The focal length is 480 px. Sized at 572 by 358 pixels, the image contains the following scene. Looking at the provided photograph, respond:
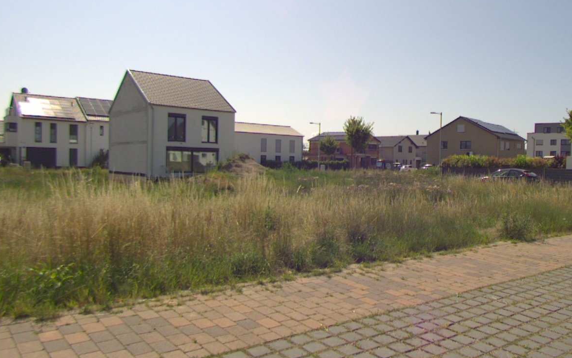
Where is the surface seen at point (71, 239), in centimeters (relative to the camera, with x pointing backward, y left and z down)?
(-570, 233, 63)

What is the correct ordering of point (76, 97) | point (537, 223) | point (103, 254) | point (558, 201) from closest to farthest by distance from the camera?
point (103, 254) → point (537, 223) → point (558, 201) → point (76, 97)

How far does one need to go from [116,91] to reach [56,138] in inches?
655

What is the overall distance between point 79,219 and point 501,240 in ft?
24.0

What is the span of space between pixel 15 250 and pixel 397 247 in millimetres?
4991

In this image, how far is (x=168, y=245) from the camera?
6.07 meters

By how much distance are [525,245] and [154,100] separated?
1515 inches

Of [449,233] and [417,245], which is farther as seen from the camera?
[449,233]

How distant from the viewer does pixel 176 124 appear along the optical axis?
156ft

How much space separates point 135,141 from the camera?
1779 inches

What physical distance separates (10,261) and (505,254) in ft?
22.3

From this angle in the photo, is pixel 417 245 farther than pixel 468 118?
No

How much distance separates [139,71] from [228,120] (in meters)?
9.41

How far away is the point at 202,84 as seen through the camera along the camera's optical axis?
50008mm

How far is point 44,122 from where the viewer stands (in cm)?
6117

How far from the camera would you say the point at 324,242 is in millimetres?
7300

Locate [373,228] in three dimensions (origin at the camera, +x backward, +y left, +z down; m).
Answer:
(-8.15, -1.51, 0.81)

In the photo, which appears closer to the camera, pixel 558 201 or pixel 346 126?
pixel 558 201

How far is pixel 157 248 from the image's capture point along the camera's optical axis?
6079mm

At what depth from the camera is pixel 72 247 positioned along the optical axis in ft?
18.5

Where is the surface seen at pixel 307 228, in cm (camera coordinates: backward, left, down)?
(-811, -37, 79)

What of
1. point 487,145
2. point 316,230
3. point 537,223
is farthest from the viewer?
point 487,145

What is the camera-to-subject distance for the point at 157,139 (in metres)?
43.1
